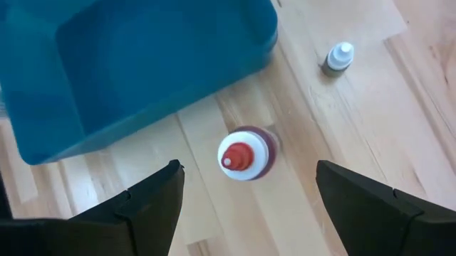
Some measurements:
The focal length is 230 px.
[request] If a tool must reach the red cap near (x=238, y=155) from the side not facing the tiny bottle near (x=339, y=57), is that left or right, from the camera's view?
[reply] left
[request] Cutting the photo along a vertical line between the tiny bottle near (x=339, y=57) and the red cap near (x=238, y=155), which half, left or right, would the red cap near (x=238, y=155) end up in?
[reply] left
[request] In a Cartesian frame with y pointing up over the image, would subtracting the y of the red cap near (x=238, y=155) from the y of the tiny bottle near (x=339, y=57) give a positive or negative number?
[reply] positive
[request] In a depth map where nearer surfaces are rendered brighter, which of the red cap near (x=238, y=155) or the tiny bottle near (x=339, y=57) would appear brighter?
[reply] the red cap
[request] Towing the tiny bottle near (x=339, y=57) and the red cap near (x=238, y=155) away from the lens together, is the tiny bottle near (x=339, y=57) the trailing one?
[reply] no
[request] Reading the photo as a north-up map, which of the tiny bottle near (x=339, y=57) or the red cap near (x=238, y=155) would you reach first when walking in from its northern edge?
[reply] the tiny bottle
